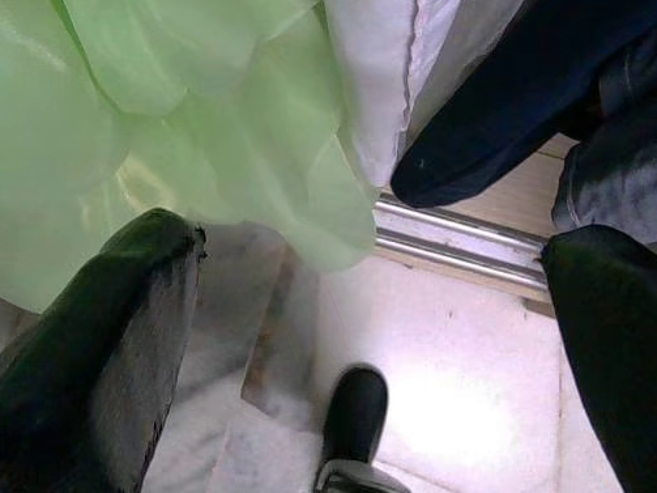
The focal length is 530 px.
**What's the 3D distance the point at 476,318 to the point at 337,391?**
The point at 476,318 and the point at 337,391 sit about 20.8 centimetres from each other.

**Which of the point at 355,96 and the point at 483,275 is the camera farther from?**
In this photo, of the point at 355,96 and the point at 483,275, the more distant one is the point at 483,275.

**Verify: the point at 393,49 has smaller depth from the camera than the point at 337,391. Return a boolean.**
true

**If I drew a straight line from the point at 106,39 to the point at 483,275, how long would it be?**
The estimated distance from the point at 483,275 to the point at 106,39 is 48.1 centimetres.

**Quick one: how much further out is the point at 476,318 than the point at 106,39?**
Taking the point at 106,39 as the reference, the point at 476,318 is farther away by 56.1 centimetres.

